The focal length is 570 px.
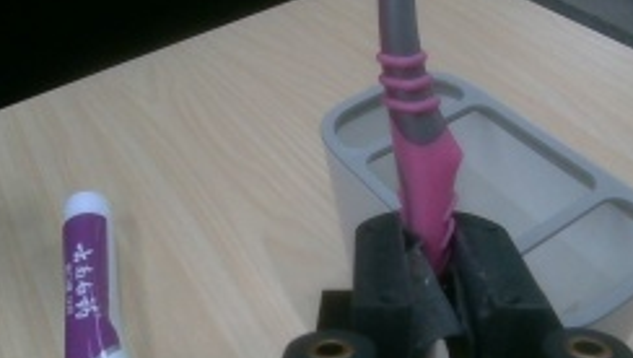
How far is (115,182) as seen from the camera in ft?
1.396

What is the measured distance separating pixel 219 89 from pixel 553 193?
328 mm

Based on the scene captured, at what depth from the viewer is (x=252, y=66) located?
1.698 ft

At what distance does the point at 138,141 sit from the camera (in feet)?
1.502

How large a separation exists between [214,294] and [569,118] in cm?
28.5

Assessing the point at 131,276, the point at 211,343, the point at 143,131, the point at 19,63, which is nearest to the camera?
the point at 211,343

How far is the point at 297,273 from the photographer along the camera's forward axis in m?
0.341

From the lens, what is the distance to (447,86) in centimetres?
27.1

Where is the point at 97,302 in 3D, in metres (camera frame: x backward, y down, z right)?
(-0.312, 0.067, -0.117)

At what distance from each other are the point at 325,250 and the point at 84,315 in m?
0.139

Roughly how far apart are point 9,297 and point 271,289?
0.163 meters

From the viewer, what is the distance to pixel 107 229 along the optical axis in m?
0.359

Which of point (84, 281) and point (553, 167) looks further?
point (84, 281)

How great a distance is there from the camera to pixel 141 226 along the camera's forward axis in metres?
0.389

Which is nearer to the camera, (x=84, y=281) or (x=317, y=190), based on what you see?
(x=84, y=281)

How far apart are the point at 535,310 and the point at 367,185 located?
0.155 meters

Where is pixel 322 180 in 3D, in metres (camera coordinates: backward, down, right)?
(-0.398, 0.001, 0.006)

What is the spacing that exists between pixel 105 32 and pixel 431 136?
80.1 centimetres

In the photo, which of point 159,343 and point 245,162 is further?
point 245,162

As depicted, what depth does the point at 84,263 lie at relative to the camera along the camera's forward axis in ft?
1.084

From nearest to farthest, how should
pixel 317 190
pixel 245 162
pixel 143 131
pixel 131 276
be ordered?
1. pixel 131 276
2. pixel 317 190
3. pixel 245 162
4. pixel 143 131

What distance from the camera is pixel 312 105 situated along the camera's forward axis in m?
0.464

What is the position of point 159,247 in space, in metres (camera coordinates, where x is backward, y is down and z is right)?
(-0.373, 0.045, -0.100)
